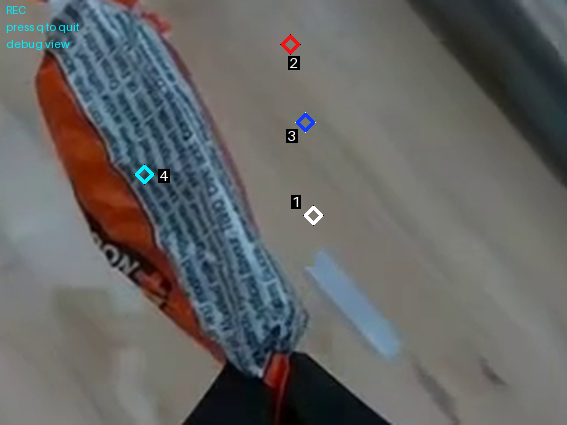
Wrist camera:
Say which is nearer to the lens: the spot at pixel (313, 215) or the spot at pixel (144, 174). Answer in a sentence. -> In the comparison between the spot at pixel (313, 215) and the spot at pixel (144, 174), the closer to the camera is the spot at pixel (144, 174).
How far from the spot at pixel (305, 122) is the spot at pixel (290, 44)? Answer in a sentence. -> Going straight from the spot at pixel (290, 44) to the spot at pixel (305, 122) covers 28 millimetres.
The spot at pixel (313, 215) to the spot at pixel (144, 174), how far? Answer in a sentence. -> The 3D distance between the spot at pixel (313, 215) and the spot at pixel (144, 174) comes to 150 millimetres.
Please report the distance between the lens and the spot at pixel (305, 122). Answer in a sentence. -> Seen from the camera, the spot at pixel (305, 122) lies at a depth of 250 millimetres.
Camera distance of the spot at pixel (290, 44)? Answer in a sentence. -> Looking through the camera, the spot at pixel (290, 44) is about 251 millimetres away.
